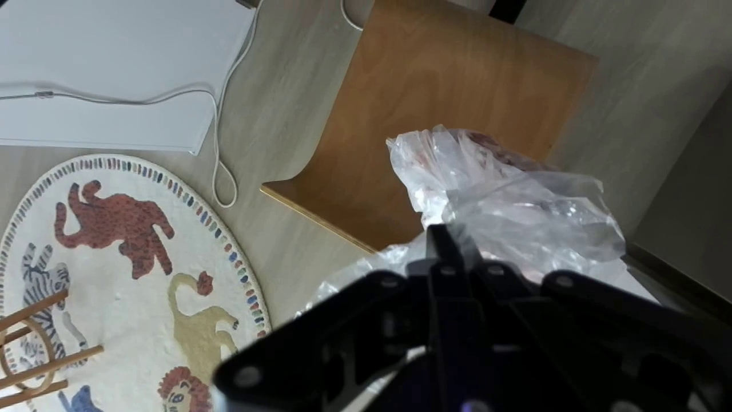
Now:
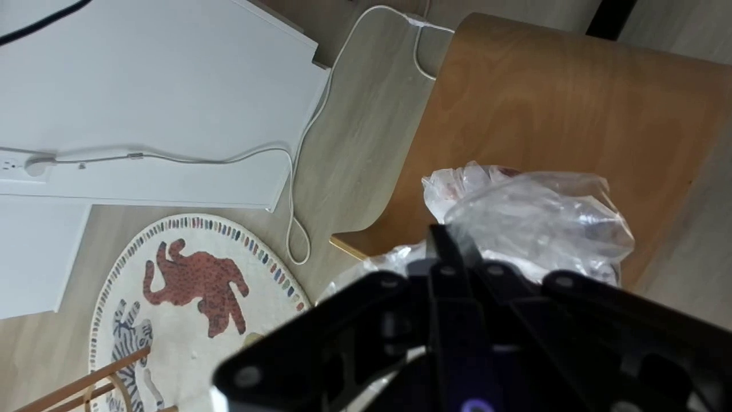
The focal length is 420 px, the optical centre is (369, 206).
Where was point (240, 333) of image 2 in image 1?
[166, 273]
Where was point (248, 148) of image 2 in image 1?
[169, 89]
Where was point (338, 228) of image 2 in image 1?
[265, 172]
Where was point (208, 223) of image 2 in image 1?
[126, 164]
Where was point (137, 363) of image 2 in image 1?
[54, 306]
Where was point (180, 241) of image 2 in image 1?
[95, 183]
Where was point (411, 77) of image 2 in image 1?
[337, 25]
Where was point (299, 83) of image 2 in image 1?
[223, 23]
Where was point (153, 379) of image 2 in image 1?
[73, 321]
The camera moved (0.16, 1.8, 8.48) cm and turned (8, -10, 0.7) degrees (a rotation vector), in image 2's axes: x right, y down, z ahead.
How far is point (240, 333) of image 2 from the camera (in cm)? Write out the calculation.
Match in image 1: (166, 273)
Lens distortion: small
Corrected for the turn = (166, 273) rotated by (-8, 10, -0.7) degrees = (247, 330)
Shift in x = 247 - 240 = 7 px, too small to triangulate
Estimated depth ≈ 153.5 cm
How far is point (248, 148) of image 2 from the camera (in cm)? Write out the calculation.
Match in image 1: (169, 89)
Lens distortion: small
Corrected for the turn = (169, 89) rotated by (-8, 10, -0.7) degrees = (256, 157)
Shift in y = 157 - 148 = 9 px, too small to triangulate
Estimated depth ≈ 127.6 cm
